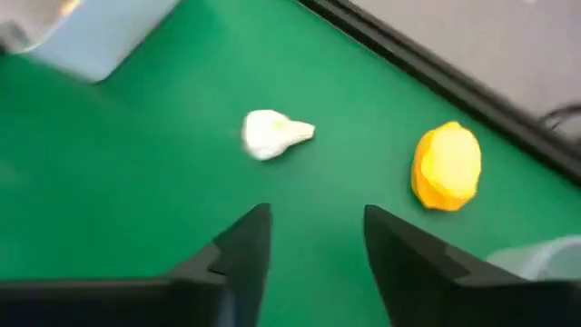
If the yellow fruit at column 447, row 167 and the garlic bulb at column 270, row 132 swapped places, would the yellow fruit at column 447, row 167 end up farther right in the picture? -> No
For a person standing where the camera is and facing the same way, which hand, right or left, is nearer to the yellow fruit at column 447, row 167? -> Right
